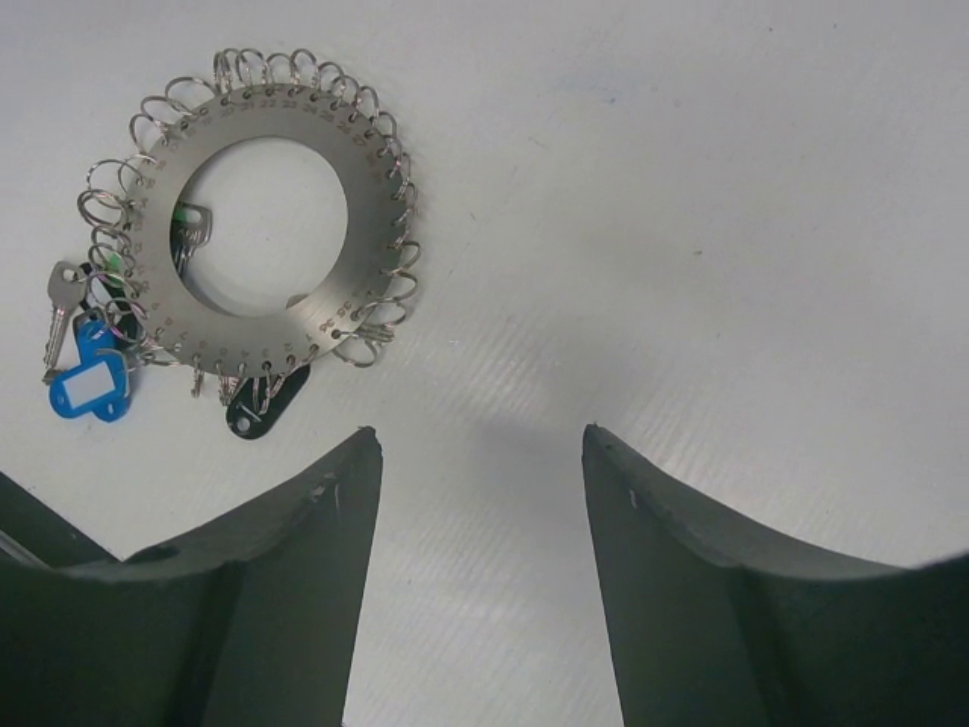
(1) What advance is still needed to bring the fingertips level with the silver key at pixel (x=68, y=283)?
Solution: 13.6 centimeters
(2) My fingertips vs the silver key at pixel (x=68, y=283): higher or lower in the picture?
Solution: Lower
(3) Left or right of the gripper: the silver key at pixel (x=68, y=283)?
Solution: Left
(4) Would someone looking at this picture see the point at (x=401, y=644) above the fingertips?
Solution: No
